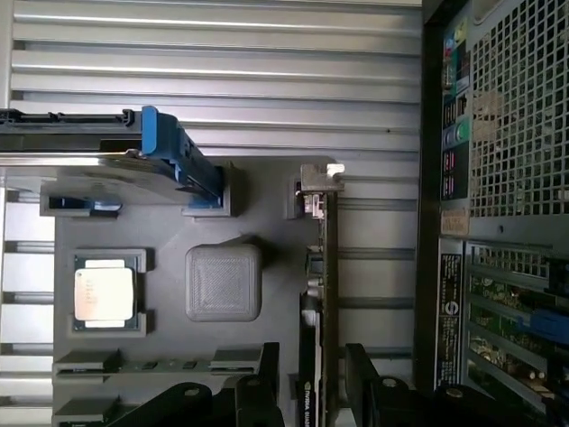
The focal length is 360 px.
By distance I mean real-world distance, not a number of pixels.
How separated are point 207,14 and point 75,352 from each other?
28.2cm

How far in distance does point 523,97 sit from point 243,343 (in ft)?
0.790

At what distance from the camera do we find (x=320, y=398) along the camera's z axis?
20.1cm

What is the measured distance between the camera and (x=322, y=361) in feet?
0.658

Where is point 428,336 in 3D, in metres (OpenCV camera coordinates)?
(0.109, 0.093, 0.265)

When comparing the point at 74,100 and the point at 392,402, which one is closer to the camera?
the point at 392,402

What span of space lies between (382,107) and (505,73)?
0.334 feet

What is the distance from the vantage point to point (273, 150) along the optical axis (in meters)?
0.285

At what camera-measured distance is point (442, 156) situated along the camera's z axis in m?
0.267

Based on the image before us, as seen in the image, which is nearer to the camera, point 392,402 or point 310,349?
point 392,402

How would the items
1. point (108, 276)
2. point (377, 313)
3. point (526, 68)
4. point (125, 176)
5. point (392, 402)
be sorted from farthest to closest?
point (377, 313), point (108, 276), point (526, 68), point (125, 176), point (392, 402)

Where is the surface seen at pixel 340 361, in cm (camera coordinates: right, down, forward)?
(4.5, 12.0, 28.5)

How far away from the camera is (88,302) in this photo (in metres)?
0.254

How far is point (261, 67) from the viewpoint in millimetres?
287

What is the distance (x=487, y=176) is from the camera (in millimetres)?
208

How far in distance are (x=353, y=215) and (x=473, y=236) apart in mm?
91

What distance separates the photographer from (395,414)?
8.2cm

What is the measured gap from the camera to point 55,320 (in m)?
0.268

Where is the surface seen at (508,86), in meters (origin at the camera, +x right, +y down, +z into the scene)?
(0.125, -0.071, 0.196)

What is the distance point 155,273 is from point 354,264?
15.6 centimetres

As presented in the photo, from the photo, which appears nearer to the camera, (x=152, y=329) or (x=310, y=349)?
(x=310, y=349)

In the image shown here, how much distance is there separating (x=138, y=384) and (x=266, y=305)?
0.339ft

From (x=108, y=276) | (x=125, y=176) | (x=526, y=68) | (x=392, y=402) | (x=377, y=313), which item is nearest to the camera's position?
(x=392, y=402)
